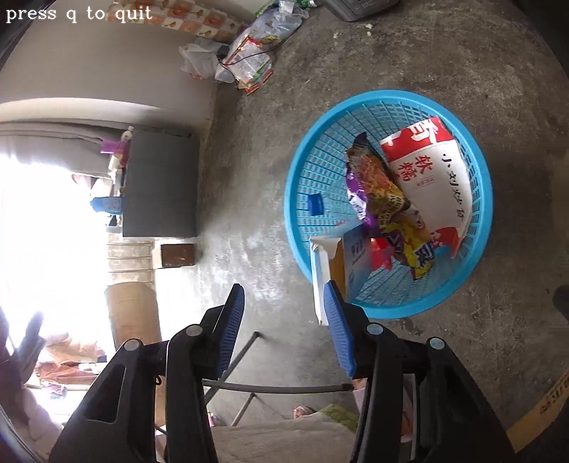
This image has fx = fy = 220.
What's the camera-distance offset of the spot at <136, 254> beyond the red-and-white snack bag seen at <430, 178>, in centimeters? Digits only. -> 180.5
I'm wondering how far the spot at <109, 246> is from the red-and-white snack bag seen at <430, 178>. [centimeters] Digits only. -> 256.2
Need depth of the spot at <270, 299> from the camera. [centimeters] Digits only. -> 66.2
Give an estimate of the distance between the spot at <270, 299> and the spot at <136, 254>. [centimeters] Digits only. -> 207.5
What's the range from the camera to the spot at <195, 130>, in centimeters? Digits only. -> 110.3
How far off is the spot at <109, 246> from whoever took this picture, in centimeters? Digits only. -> 178.9
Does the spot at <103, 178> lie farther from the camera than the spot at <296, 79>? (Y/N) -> Y.
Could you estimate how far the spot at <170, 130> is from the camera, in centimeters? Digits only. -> 103.7
